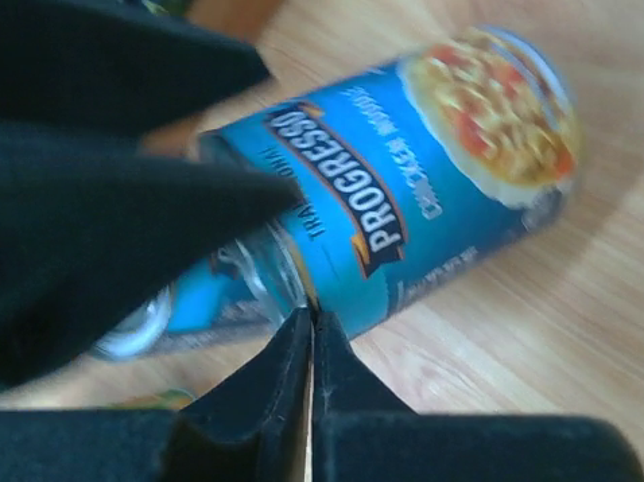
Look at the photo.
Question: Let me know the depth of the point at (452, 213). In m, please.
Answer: 0.155

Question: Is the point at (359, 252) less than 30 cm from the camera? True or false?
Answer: True

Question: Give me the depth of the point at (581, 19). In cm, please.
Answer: 22.1

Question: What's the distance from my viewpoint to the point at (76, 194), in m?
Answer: 0.100

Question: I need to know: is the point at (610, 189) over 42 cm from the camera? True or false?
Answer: False

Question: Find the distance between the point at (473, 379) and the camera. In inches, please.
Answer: 9.5

